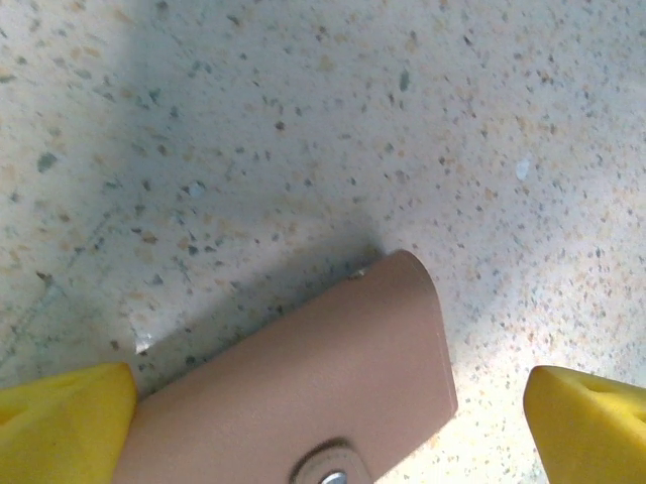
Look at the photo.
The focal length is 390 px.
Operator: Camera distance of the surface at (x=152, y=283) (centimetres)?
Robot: 10.1 centimetres.
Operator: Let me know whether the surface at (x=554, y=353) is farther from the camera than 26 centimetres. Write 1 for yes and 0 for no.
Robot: 0
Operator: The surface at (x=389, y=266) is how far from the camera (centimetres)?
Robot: 11.7 centimetres.
